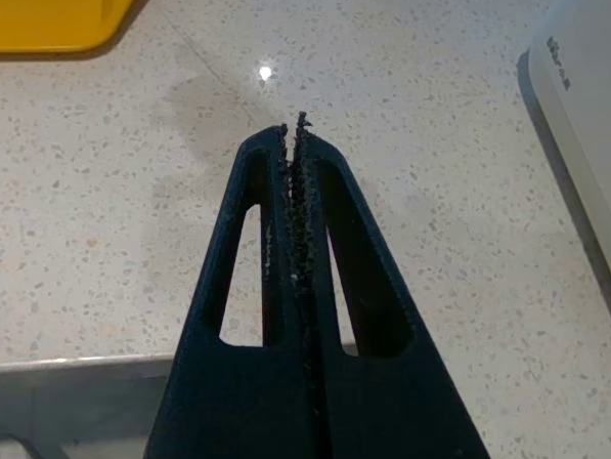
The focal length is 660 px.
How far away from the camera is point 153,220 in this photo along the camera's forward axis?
1.063ft

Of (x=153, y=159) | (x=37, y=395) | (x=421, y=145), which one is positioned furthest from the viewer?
(x=421, y=145)

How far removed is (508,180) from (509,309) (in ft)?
0.242

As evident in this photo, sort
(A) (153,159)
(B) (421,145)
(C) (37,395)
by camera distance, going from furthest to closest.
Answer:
(B) (421,145) → (A) (153,159) → (C) (37,395)

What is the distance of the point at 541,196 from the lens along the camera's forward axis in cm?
37.7

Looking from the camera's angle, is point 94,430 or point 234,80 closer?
point 94,430

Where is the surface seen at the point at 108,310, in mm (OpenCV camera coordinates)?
(-93, 39, 307)

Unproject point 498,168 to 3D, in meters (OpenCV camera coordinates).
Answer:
(0.105, -0.034, 0.378)

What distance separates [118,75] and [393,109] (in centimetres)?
15.6

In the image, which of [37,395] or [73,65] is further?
[73,65]

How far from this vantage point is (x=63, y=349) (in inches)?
11.69

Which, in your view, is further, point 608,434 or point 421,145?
point 421,145

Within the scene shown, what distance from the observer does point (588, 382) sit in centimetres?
34.0

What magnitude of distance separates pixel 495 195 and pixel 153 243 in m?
0.185

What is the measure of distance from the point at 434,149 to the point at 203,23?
0.152 m

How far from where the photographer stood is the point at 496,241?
36.0 cm

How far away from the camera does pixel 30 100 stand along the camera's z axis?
0.340m

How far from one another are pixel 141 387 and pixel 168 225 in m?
0.079

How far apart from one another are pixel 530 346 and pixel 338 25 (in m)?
0.207

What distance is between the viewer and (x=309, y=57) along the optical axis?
0.381m

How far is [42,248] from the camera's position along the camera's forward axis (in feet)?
1.019

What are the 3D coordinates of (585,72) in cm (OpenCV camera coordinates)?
(14.1, -8.0, 35.1)

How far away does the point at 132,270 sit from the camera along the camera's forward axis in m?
0.315
